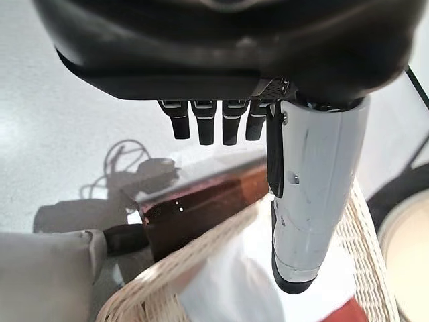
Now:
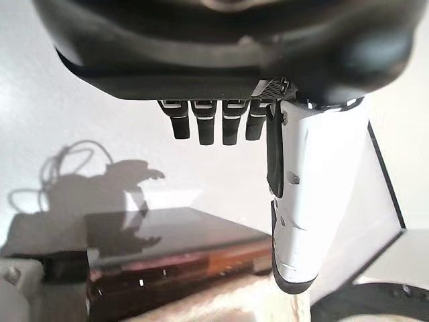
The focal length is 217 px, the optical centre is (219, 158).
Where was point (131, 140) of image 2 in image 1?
[136, 109]
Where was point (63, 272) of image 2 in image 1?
[120, 241]
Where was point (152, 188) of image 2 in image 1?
[172, 149]
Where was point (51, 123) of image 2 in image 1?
[56, 114]
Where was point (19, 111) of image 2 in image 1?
[21, 111]
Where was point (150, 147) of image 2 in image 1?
[156, 111]
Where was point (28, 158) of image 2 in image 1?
[49, 153]
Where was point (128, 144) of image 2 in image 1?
[134, 114]
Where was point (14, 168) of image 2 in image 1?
[40, 165]
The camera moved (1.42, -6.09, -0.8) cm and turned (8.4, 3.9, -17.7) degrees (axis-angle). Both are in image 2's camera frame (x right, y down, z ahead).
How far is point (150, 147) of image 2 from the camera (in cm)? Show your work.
In image 1: (156, 111)
Lens distortion: small
Corrected for the turn = (156, 111) rotated by (-8.4, -3.9, 17.7) degrees = (154, 124)
Shift in y = 124 - 147 = -23 px
Pixels from centre = 124 - 158 = -34 px
Depth = (focal length * move down - pixels from centre * move ahead) / shift = (217 * (-6.09) - (-34) * (-0.8)) / (-23) = (-1321.53 - 27.2) / (-23) = -1348.73 / (-23) = 58.6 cm
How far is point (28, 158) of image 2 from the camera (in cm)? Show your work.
In image 1: (49, 153)
Lens distortion: small
Corrected for the turn = (49, 153) rotated by (-8.4, -3.9, 17.7) degrees = (31, 129)
Shift in y = 129 - 158 = -29 px
Pixels from centre = 129 - 158 = -29 px
Depth = (focal length * move down - pixels from centre * move ahead) / shift = (217 * (-6.09) - (-29) * (-0.8)) / (-29) = (-1321.53 - 23.2) / (-29) = -1344.73 / (-29) = 46.4 cm
